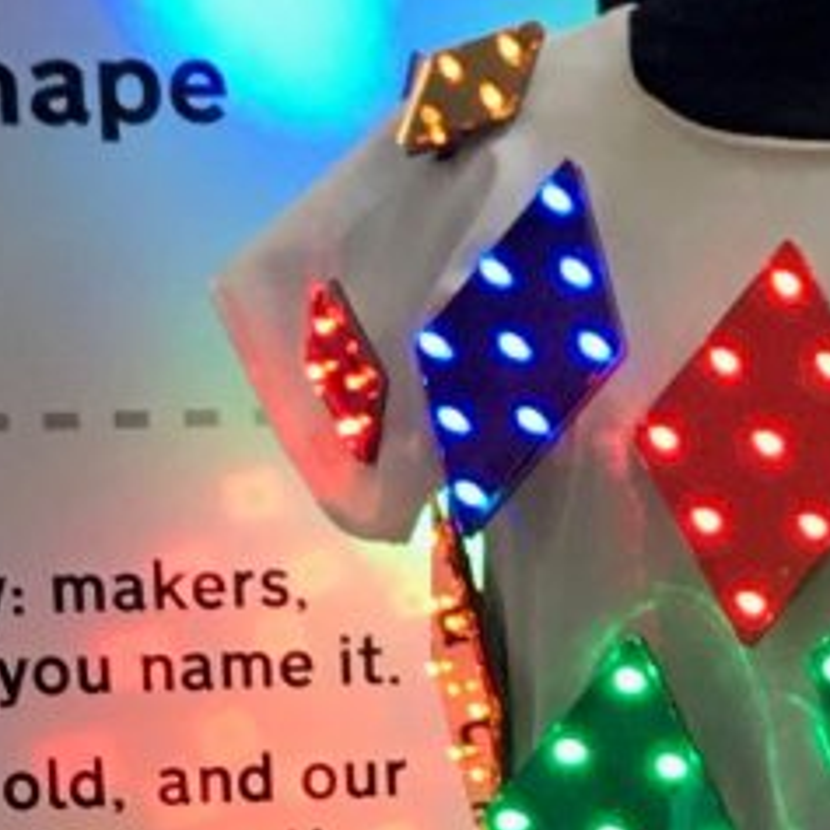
depth at the red diamond panel at x=768, y=443: 1.81 m
sensor-to-spot at x=814, y=369 distance: 1.81 m
distant one of the spot at x=22, y=341, the spot at x=257, y=313: the spot at x=22, y=341
true distance the spot at x=257, y=313 to the red diamond panel at x=768, y=443: 0.27 m
